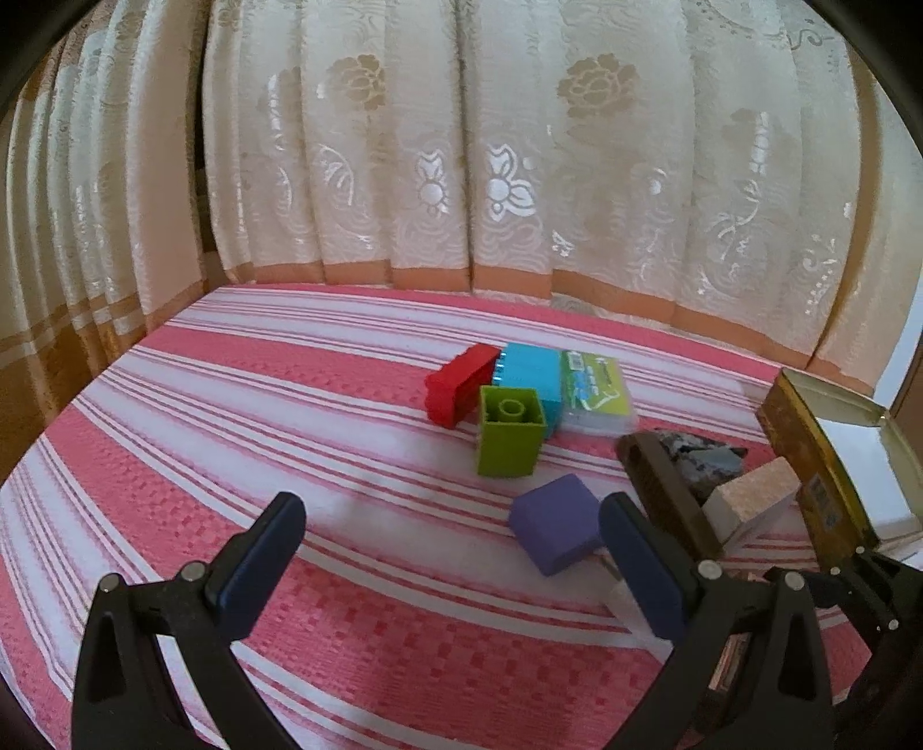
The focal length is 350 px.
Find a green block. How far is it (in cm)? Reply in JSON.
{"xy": [514, 426], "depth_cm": 16.8}
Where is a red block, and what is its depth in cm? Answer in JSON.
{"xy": [453, 389], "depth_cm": 20.3}
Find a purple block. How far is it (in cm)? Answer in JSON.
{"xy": [555, 519], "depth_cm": 15.0}
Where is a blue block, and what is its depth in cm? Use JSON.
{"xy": [524, 366], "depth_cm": 22.9}
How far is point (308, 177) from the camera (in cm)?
33.7
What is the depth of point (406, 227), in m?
0.36
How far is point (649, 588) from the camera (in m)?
0.07
